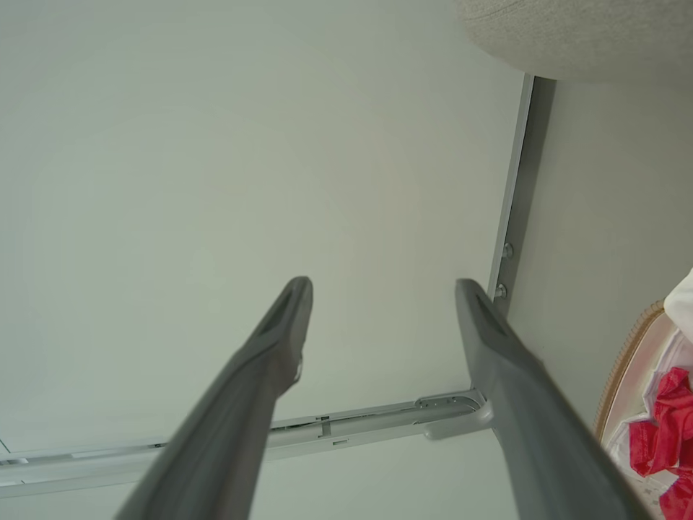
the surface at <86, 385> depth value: 76.6 centimeters
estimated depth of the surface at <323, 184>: 64.5 centimeters
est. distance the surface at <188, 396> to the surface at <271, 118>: 63.2 centimeters
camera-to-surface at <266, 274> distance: 71.0 centimeters
